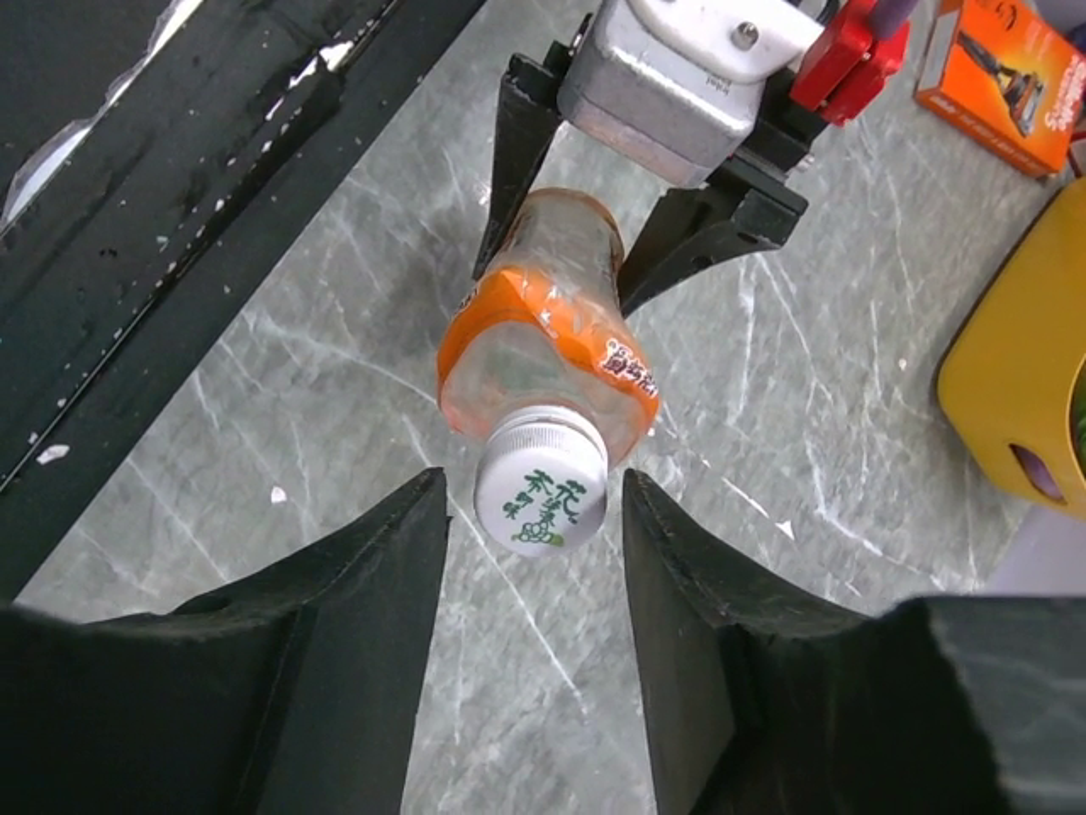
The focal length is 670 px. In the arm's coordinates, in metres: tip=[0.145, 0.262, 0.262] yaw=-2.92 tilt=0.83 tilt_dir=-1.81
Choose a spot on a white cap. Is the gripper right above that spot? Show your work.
White cap: at (540, 479)
Where the gripper would land: (531, 486)
Error right in the picture ≈ -0.001 m
Error up in the picture ≈ 0.002 m
Picture right, in the arm's axes = (cos(yaw), sin(yaw)) = (cos(-2.92), sin(-2.92)) = (-0.976, -0.220)
Picture up, in the arm's axes = (-sin(yaw), cos(yaw)) = (0.220, -0.976)
Move = error right × picture right + error up × picture up = -0.001 × (-0.976, -0.220) + 0.002 × (0.220, -0.976) = (0.001, -0.002) m
New position = tip + move = (0.145, 0.262) + (0.001, -0.002) = (0.146, 0.260) m
Distance to move = √(0.001² + (-0.002)²) = 0.002 m
Lined up (within 0.02 m)? 0.002 < 0.02, so yes
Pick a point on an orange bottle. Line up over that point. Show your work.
Orange bottle: at (545, 377)
Where the gripper would land: (531, 486)
Error right in the picture ≈ 0.017 m
Error up in the picture ≈ 0.020 m
Picture right, in the arm's axes = (cos(yaw), sin(yaw)) = (cos(-2.92), sin(-2.92)) = (-0.976, -0.220)
Picture up, in the arm's axes = (-sin(yaw), cos(yaw)) = (0.220, -0.976)
Move = error right × picture right + error up × picture up = 0.017 × (-0.976, -0.220) + 0.020 × (0.220, -0.976) = (-0.012, -0.023) m
New position = tip + move = (0.145, 0.262) + (-0.012, -0.023) = (0.133, 0.239) m
Distance to move = √((-0.012)² + (-0.023)²) = 0.026 m
Lined up before moving (within 0.02 m)? 0.026 ≥ 0.02, so no
